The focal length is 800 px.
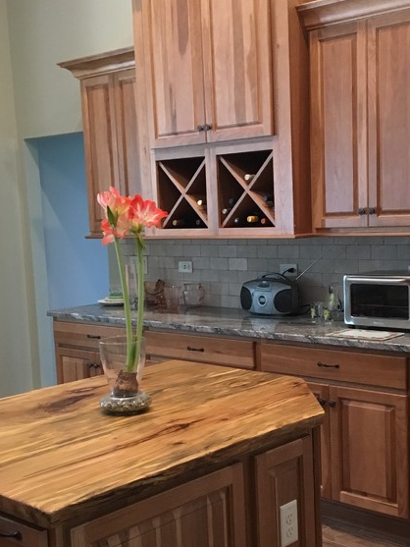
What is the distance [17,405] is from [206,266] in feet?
8.58

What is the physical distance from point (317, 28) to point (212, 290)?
1727mm

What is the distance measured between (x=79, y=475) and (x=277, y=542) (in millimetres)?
696

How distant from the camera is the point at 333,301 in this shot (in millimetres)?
4192

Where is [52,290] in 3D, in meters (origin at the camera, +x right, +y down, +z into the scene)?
(-1.16, 0.13, 6.14)

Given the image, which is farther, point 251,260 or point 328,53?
point 251,260

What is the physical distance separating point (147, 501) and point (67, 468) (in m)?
0.20

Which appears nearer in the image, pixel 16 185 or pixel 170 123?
pixel 170 123

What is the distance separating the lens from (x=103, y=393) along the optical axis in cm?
260

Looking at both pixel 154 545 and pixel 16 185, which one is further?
pixel 16 185

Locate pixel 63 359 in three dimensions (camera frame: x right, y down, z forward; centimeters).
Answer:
(-89, 55, 506)

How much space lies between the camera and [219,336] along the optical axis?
13.5 feet

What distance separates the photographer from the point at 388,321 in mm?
3673

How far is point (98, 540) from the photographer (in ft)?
5.82

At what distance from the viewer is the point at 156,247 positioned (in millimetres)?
5284

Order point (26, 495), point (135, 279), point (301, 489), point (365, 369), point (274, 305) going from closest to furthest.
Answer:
point (26, 495)
point (301, 489)
point (365, 369)
point (274, 305)
point (135, 279)

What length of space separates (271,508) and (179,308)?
278 cm

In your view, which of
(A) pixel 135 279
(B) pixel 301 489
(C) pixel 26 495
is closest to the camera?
(C) pixel 26 495

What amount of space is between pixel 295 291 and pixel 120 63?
177 centimetres

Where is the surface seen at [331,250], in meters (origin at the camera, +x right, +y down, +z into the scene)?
(0.67, -0.12, 4.30)

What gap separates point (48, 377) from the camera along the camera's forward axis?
6164 mm

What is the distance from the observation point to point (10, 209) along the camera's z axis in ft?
19.8

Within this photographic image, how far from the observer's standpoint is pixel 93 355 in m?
4.80
